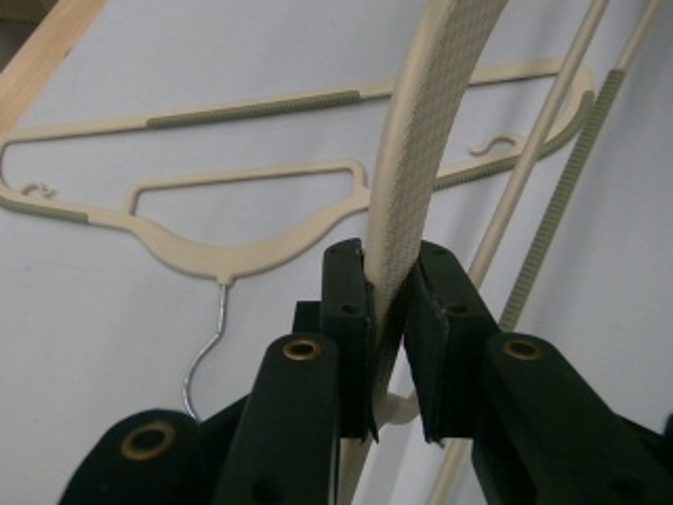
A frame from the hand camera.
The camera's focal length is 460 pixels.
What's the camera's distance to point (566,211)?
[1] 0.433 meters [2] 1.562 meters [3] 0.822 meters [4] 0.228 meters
4
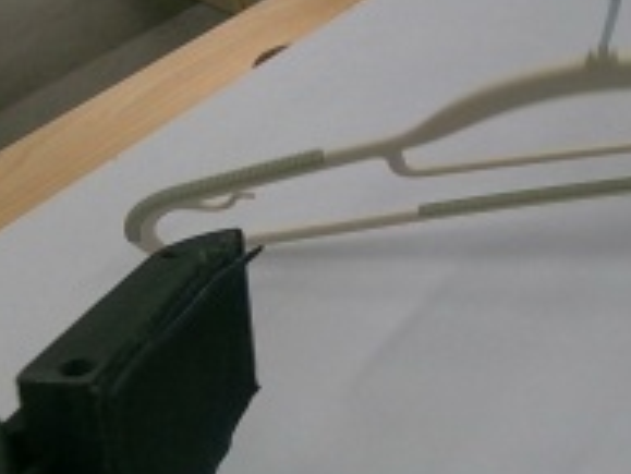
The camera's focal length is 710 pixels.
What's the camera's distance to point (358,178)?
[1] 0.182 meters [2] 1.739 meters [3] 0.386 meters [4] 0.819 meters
3
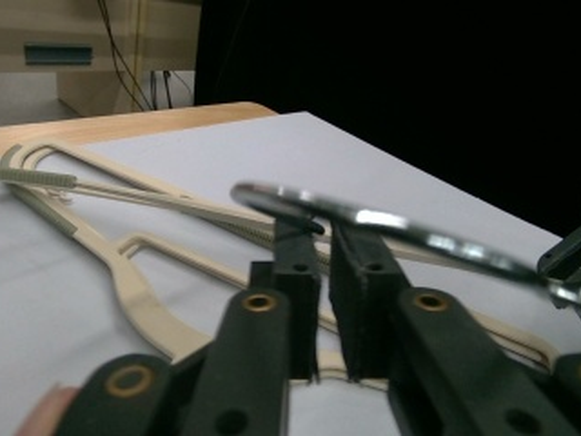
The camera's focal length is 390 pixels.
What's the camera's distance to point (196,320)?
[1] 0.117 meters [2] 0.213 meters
2
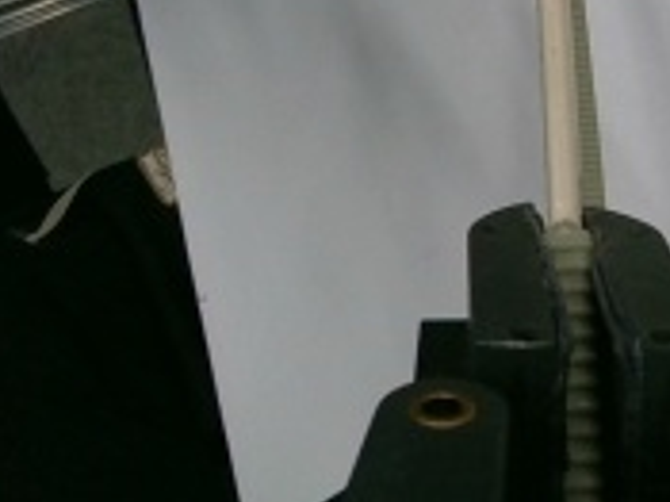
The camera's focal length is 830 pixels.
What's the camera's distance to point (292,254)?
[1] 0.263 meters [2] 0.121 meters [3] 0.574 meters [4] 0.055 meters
1
